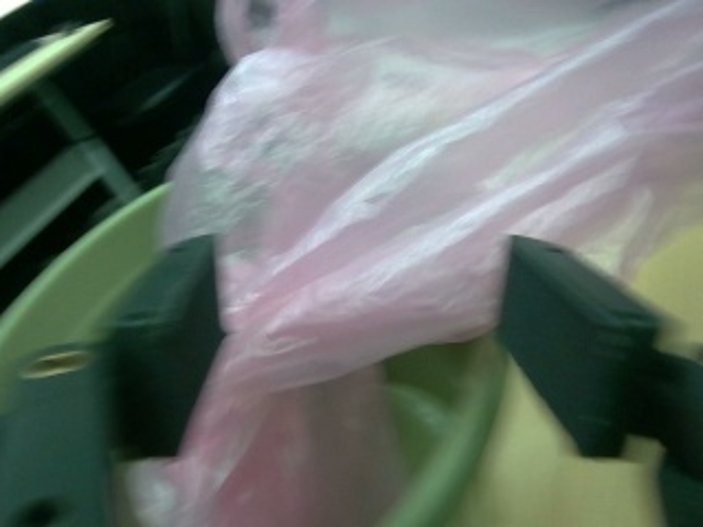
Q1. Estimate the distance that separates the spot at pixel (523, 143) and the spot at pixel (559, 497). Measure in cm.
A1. Around 22.9 centimeters.

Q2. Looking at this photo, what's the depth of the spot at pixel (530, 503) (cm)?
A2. Estimated at 27.4 centimeters.

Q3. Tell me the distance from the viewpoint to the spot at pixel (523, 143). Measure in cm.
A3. Roughly 12.8 centimeters.

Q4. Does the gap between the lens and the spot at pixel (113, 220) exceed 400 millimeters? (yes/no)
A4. No.

